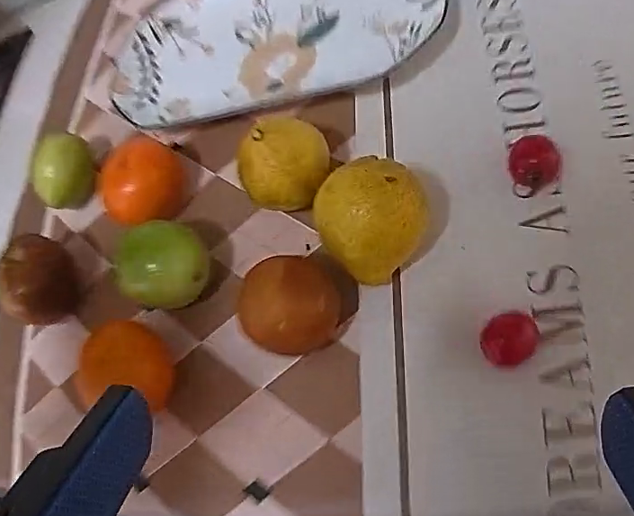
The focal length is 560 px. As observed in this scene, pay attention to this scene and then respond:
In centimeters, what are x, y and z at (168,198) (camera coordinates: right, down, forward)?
(-10.1, -3.9, 36.6)

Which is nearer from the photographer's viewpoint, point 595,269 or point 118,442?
point 118,442

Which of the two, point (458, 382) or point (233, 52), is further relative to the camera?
point (233, 52)

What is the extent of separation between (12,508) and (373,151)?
314 mm

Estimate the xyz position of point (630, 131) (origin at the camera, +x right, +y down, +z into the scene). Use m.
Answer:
(0.195, -0.078, 0.302)

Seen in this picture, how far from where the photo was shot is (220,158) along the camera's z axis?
0.394 m

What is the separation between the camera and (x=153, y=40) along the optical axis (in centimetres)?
45.0

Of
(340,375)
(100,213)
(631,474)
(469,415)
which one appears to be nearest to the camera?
(631,474)

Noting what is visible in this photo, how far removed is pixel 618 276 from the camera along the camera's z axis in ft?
0.906

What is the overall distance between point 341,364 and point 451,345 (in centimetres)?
6.3

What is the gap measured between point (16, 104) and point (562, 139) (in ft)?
1.727

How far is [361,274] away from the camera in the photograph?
0.991ft

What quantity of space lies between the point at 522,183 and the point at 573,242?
46mm

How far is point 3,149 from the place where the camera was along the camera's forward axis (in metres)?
0.499

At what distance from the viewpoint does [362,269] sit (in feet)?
0.979

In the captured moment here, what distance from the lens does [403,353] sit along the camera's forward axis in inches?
11.88

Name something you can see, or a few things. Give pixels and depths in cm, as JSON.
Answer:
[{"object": "oval patterned plate", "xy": [281, 36], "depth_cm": 41.3}, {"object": "brown-orange fruit", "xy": [290, 303], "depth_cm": 28.4}]

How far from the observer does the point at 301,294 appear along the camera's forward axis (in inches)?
11.22
